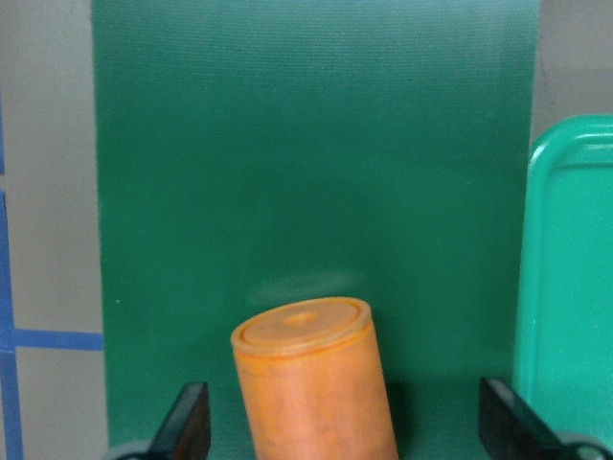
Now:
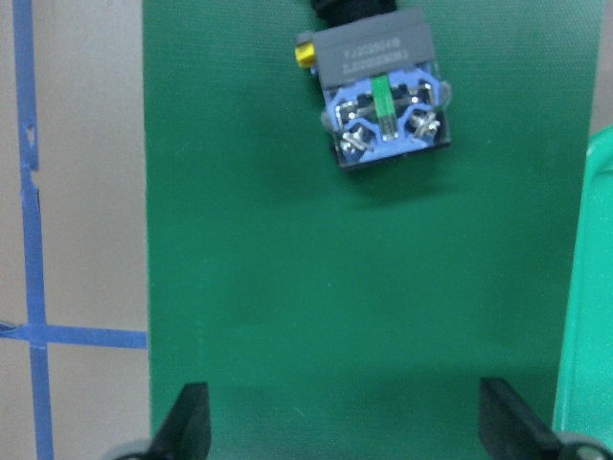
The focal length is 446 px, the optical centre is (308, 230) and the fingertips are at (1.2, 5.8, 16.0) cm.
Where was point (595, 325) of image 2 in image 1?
[559, 318]
